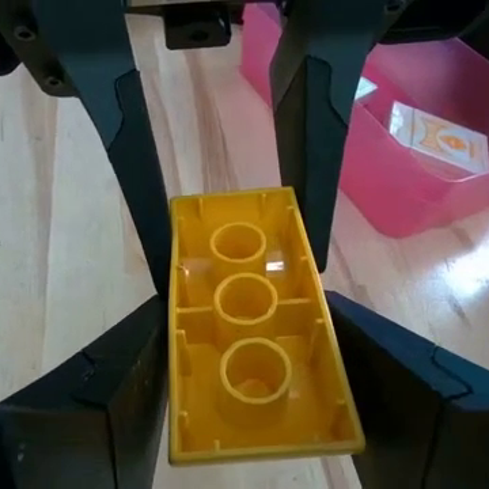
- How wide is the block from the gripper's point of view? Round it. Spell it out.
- three centimetres
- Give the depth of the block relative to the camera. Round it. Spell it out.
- nine centimetres
